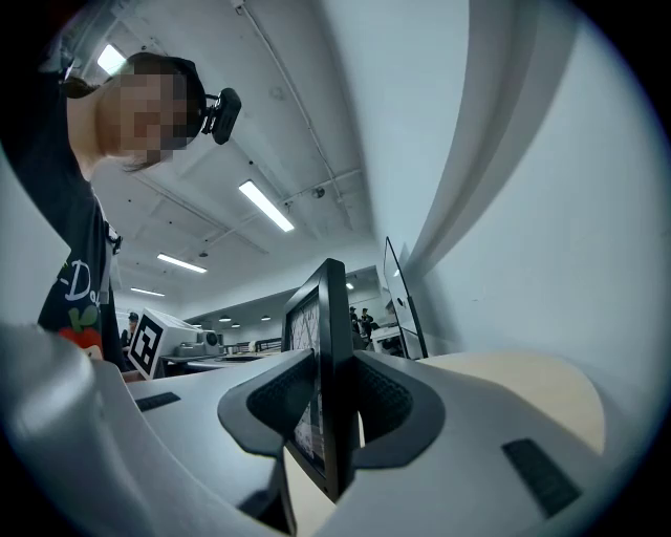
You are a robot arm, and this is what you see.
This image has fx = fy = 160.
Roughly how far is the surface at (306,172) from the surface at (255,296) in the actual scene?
3.41 meters
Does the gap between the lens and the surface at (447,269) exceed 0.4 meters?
Yes
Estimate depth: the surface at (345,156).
1.94 meters
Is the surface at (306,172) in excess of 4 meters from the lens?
No
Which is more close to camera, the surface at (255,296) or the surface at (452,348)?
The surface at (452,348)
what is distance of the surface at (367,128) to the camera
1.08 meters
